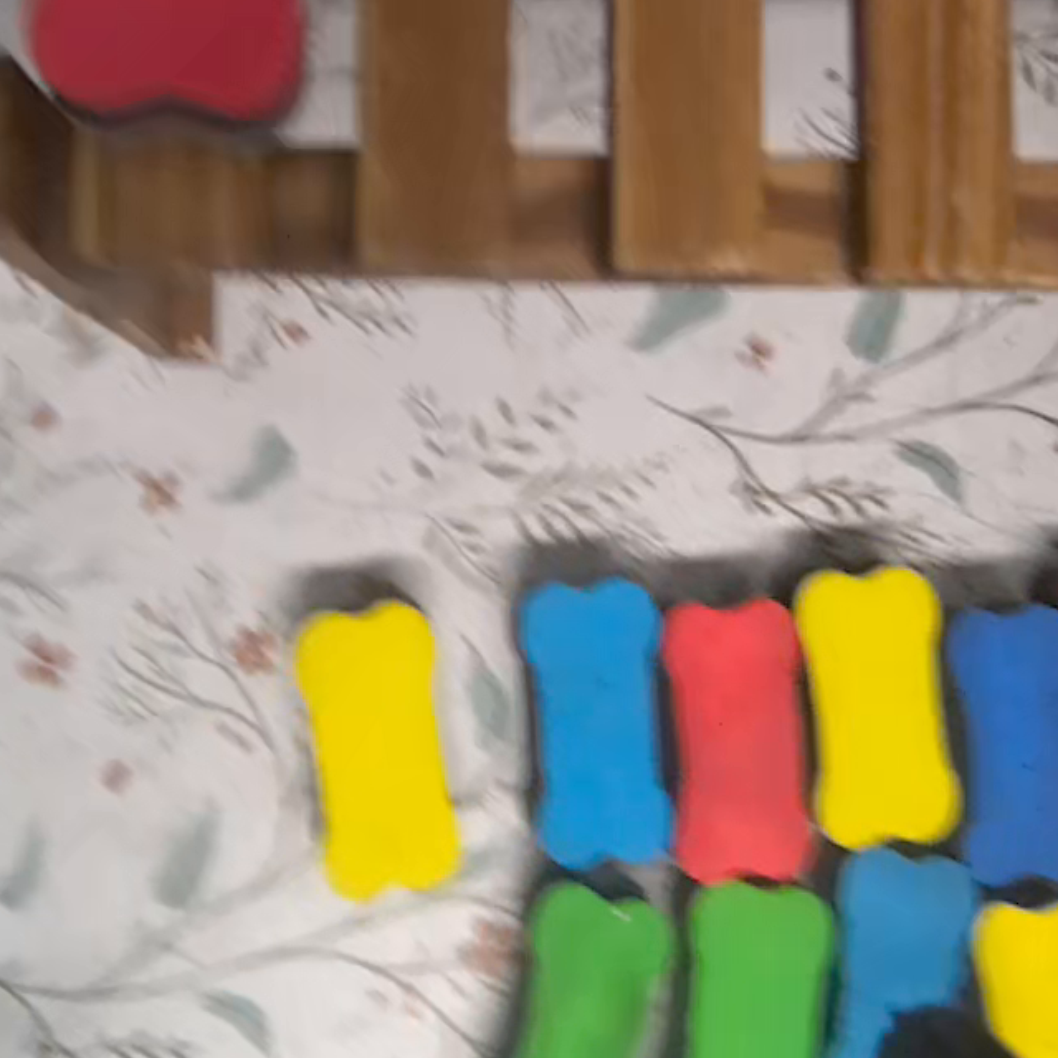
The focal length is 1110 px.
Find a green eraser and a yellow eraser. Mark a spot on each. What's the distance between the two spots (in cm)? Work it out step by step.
Green eraser: pixel (597, 944), depth ~ 29.7 cm
Yellow eraser: pixel (366, 662), depth ~ 29.7 cm
Gap in the image plane ~ 9.4 cm
Depth gap = 29.7 - 29.7 = 0.0 cm
Distance = sqrt(gap in the image plane**2 + depth gap**2) = sqrt(9.4**2 + 0.0**2) = 9.4 cm
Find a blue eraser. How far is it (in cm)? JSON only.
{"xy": [586, 633], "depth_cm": 30.1}
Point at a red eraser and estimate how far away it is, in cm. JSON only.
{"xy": [167, 7], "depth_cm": 14.9}
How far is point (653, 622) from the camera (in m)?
0.30
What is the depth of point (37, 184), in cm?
15.9
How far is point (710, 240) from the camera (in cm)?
17.5
